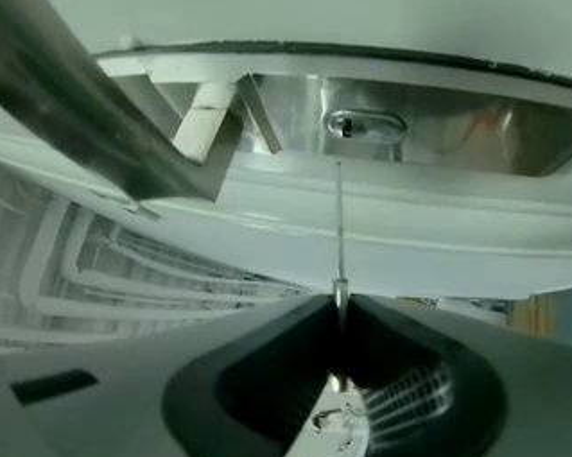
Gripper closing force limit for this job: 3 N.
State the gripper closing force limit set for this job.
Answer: The gripper closing force limit is 3 N.
Say the depth of the point near (366, 128). Report lengths in centimetres. Return JSON.
Answer: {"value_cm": 11.6}
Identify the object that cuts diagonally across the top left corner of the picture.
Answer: It is a thick, shiny bar or tube that looks like part of a handle.
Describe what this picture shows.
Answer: A wide-angle close-up shows a dark gripper and a thin pointed rod in front of a white surface with a shiny recessed panel, with white rails or pipes at the left.
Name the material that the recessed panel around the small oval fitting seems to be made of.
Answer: Shiny metal, possibly stainless steel
